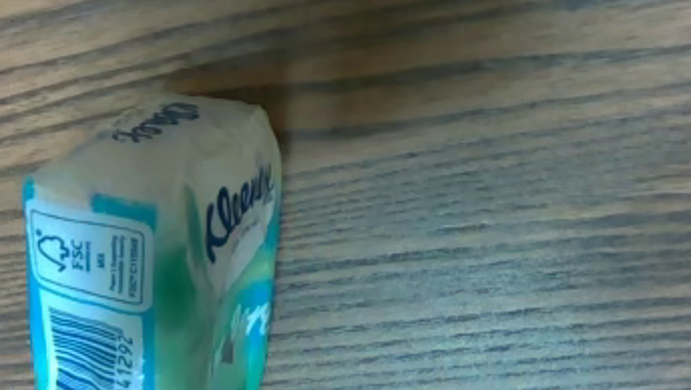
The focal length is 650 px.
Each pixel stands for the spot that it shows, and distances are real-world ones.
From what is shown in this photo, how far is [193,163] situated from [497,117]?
61mm

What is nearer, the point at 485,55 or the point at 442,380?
the point at 485,55

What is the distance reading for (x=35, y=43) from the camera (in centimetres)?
12.9

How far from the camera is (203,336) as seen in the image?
98mm

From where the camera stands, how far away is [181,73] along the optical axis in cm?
12.9

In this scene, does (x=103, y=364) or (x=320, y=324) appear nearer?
(x=103, y=364)

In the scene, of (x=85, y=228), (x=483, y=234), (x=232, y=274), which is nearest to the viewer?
(x=85, y=228)

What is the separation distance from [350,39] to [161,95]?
0.128ft

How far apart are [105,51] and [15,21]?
0.063 feet

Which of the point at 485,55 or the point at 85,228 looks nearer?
the point at 85,228

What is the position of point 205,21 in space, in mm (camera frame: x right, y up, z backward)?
(-27, 33, -125)

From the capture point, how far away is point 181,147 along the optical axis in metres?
0.096

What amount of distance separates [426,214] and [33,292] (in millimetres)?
75

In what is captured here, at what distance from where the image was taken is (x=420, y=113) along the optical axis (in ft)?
0.416

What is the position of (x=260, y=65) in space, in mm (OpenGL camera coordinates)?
(-17, 25, -127)

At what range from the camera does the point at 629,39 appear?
11.8 centimetres

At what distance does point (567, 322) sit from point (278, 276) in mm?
63

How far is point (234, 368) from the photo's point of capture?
0.123 metres

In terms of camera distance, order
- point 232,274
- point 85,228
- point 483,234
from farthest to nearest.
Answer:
point 483,234 > point 232,274 > point 85,228

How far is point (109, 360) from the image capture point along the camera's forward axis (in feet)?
0.293

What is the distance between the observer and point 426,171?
13.1 cm

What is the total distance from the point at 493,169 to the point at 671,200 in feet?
0.114

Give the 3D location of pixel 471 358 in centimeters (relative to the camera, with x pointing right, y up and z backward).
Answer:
(2.8, -3.6, -14.5)
